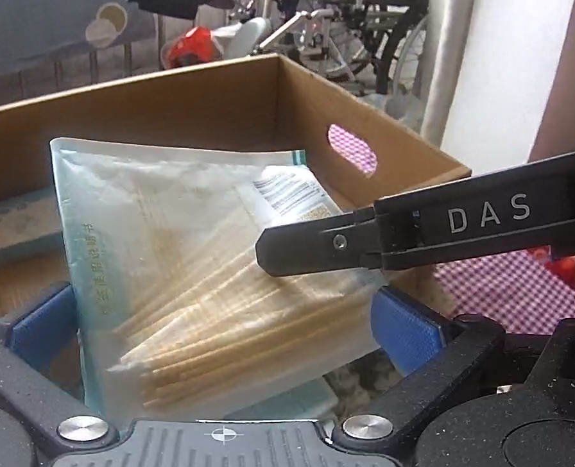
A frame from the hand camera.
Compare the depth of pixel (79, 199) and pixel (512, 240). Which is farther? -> Pixel (79, 199).
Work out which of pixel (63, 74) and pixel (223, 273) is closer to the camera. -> pixel (223, 273)
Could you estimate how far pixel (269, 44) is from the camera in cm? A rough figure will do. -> Somewhere near 116 cm.
